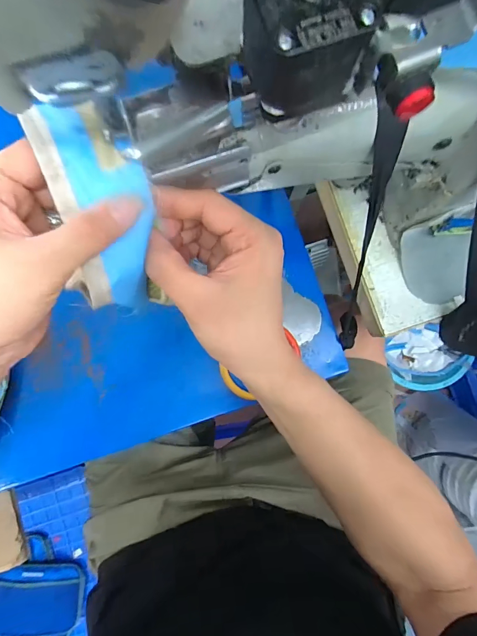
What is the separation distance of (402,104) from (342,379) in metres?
0.43

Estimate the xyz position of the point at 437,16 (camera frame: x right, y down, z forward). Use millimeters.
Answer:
(79, -119, 139)

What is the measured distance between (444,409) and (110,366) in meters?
0.95

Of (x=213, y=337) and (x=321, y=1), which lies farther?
(x=213, y=337)

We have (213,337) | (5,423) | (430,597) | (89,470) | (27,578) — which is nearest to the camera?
(213,337)

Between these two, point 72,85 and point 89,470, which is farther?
point 89,470

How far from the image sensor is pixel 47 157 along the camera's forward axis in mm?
191

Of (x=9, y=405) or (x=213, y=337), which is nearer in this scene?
(x=213, y=337)

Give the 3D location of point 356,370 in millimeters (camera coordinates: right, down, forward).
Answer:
(182, 81, 542)

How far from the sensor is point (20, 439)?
459 millimetres

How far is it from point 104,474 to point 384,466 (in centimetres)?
38.0

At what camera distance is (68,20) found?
113mm

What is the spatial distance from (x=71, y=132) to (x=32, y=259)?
0.08 m

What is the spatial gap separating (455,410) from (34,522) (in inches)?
42.64

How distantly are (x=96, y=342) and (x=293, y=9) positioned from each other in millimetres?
421

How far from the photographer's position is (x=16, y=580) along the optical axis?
0.72 meters

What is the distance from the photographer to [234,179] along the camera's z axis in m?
0.24

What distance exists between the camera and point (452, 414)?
0.98 metres

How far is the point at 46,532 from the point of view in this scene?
753 millimetres

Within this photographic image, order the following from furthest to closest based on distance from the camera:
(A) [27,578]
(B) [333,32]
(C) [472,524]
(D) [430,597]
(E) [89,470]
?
1. (C) [472,524]
2. (A) [27,578]
3. (E) [89,470]
4. (D) [430,597]
5. (B) [333,32]

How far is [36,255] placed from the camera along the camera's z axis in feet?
0.56

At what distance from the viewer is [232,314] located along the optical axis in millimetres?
219

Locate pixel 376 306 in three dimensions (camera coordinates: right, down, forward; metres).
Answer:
(0.152, -0.013, 0.389)
